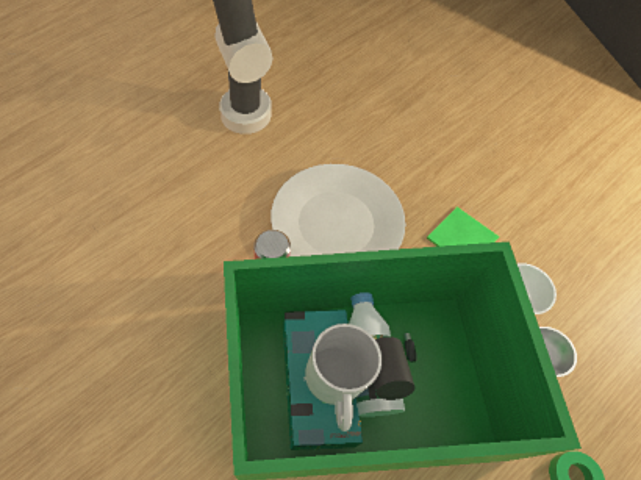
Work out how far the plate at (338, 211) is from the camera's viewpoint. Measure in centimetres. About 87.1cm
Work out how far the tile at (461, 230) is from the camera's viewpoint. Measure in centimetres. About 87.6cm
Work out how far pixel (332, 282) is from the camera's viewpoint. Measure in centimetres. About 68.5cm
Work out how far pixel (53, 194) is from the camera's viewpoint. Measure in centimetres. About 82.8cm
